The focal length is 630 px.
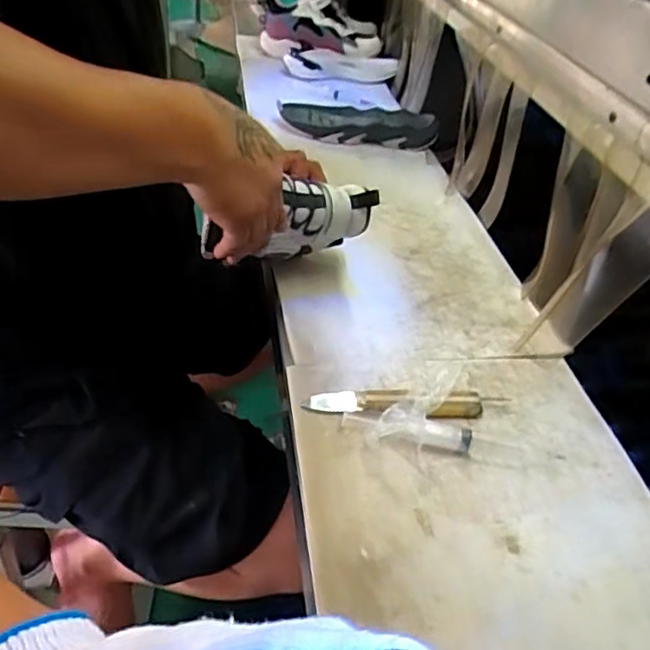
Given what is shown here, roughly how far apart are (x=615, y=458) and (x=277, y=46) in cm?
126.6

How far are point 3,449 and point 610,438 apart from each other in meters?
0.621

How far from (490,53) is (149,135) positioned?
24.87 inches

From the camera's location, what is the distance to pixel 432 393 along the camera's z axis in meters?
0.587

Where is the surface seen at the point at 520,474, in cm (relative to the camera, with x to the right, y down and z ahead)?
(16.9, 12.9, 54.7)

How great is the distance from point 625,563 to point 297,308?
1.300 feet

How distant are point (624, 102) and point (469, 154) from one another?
39.7 cm

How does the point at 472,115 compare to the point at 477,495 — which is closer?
the point at 477,495

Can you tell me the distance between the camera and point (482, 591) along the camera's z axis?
45.7 cm

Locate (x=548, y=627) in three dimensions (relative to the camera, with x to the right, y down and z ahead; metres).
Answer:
(0.157, 0.212, 0.442)

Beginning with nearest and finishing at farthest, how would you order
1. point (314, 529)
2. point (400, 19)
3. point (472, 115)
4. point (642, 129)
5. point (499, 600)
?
point (499, 600) → point (314, 529) → point (642, 129) → point (472, 115) → point (400, 19)

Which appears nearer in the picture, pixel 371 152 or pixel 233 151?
pixel 233 151

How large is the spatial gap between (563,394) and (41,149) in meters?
0.515

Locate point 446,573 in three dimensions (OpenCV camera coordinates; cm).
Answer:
(9.0, 18.4, 46.9)

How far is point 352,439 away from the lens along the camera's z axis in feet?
1.836

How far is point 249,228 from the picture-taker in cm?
54.7

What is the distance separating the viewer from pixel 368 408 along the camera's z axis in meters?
0.578

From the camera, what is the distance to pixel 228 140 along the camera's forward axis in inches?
18.77

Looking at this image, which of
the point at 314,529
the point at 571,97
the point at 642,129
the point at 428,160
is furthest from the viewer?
the point at 428,160

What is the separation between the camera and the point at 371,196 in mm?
669

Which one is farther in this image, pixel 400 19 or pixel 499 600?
pixel 400 19

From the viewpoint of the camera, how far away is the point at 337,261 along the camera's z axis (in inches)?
30.76

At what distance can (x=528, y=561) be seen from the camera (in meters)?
0.482
